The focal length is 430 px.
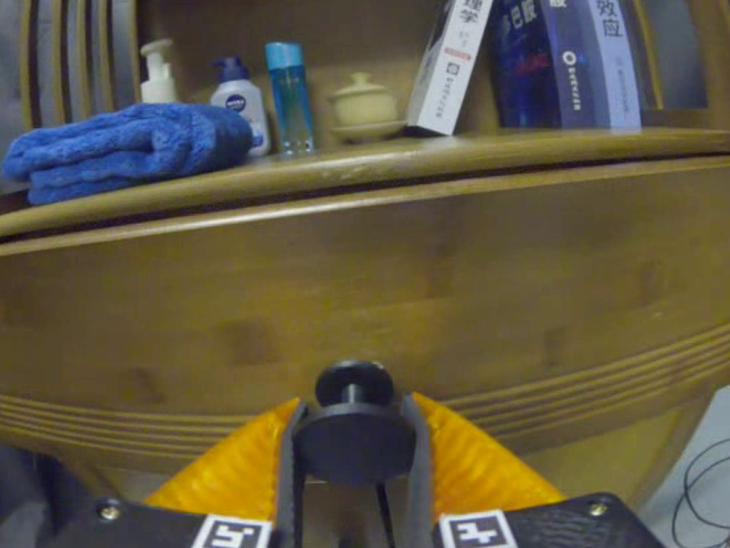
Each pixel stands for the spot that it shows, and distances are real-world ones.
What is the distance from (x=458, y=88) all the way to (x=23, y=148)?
1.214 ft

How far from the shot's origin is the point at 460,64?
1.107ft

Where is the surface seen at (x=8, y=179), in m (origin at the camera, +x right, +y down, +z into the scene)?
(-0.280, -0.078, 0.246)

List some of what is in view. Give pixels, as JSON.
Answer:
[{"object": "drawer", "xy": [364, 291]}, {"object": "countertop", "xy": [351, 170]}]

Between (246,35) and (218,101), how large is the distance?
137mm

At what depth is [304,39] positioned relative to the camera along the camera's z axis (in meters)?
0.480

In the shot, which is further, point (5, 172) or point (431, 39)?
point (431, 39)

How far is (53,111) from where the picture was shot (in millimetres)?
299

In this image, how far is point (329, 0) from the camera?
0.459m

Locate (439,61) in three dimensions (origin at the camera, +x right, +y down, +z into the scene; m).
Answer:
(0.068, -0.216, 0.339)

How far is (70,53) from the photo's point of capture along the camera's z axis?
314 millimetres

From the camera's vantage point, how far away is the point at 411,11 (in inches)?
18.37

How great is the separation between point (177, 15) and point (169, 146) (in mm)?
396

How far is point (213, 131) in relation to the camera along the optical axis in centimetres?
26.1

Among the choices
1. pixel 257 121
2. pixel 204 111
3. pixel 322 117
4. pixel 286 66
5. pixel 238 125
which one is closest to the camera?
pixel 204 111

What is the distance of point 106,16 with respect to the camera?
361mm

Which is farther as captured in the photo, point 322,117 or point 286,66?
point 322,117

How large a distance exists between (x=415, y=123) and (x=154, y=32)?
0.416 meters
